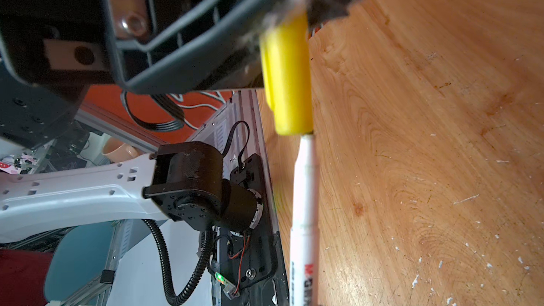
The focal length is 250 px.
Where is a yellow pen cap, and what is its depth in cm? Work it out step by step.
Position in the image: (289, 78)
Edges: (263, 74), (310, 72)
Span in the image = √((310 - 263)² + (74 - 72)²) = 47 px
Actual span ≈ 1.2 cm
Distance from the camera = focal length · actual span / span in the image = 250 · 1.2 / 47 = 6.4 cm
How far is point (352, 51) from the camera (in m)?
0.394
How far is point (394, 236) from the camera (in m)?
0.254
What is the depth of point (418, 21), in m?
0.339
